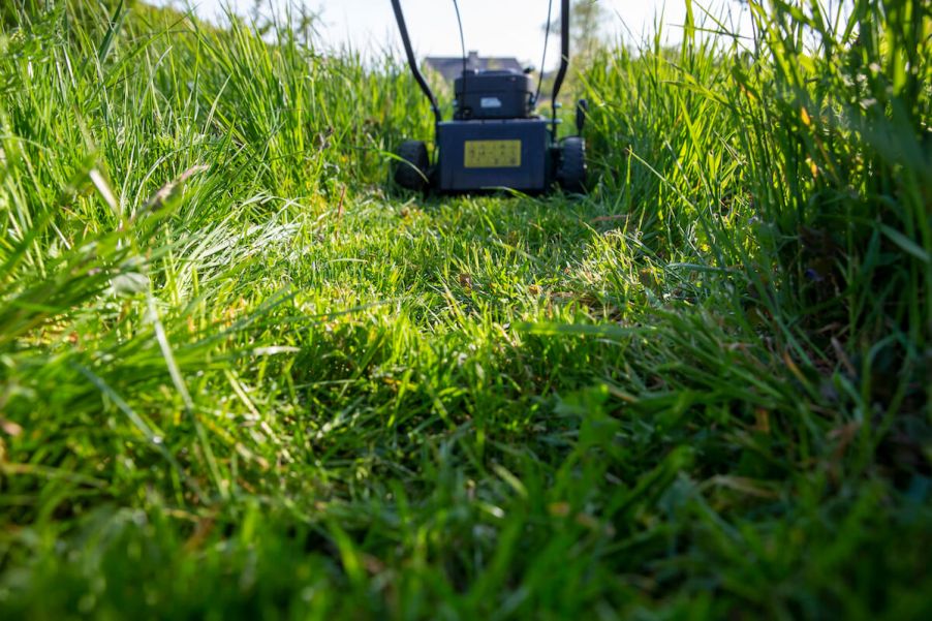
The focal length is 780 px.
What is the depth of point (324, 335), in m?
0.908
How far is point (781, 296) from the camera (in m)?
0.885
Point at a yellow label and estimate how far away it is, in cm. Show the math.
Pixel: (492, 154)
Endpoints: (463, 155), (520, 153)
Apparent span = sqrt((520 - 463)^2 + (155 - 153)^2) = 57 px
Physical span ≈ 13.0 cm
Depth = focal length * physical span / apparent span = 780 * 13.0 / 57 = 177.9 cm
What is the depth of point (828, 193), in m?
0.851
